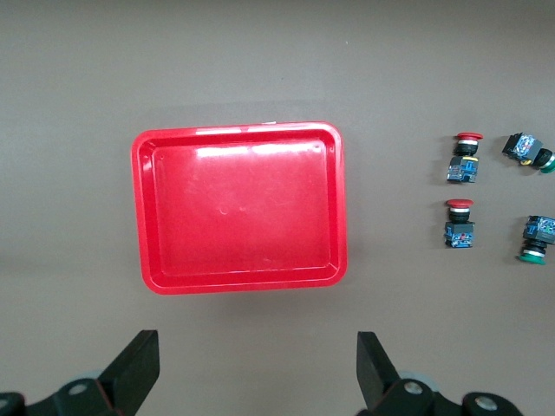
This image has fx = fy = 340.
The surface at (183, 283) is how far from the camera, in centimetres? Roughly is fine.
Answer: 55cm from the camera.
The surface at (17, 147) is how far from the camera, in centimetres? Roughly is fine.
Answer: 54cm from the camera.
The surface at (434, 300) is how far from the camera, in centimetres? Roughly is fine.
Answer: 58cm from the camera.
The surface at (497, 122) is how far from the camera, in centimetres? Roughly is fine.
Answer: 55cm from the camera.
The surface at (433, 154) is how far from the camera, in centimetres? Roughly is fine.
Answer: 55cm from the camera.
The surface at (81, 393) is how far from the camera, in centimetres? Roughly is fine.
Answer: 10cm from the camera.
